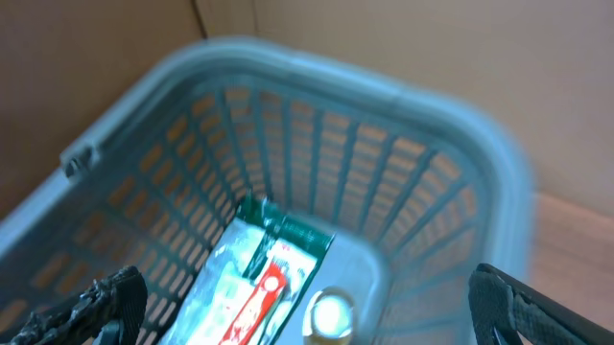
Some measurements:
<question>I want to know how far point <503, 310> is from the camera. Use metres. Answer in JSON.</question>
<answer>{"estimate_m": 0.077}</answer>
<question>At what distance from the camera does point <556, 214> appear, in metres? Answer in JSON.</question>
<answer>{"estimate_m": 0.486}</answer>
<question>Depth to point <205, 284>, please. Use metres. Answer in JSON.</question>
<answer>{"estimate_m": 0.386}</answer>
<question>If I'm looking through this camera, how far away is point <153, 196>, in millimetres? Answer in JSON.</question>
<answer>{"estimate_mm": 287}</answer>
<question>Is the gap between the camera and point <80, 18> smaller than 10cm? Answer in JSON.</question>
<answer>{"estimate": false}</answer>
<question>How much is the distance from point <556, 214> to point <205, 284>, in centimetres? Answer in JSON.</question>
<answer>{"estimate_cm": 53.5}</answer>
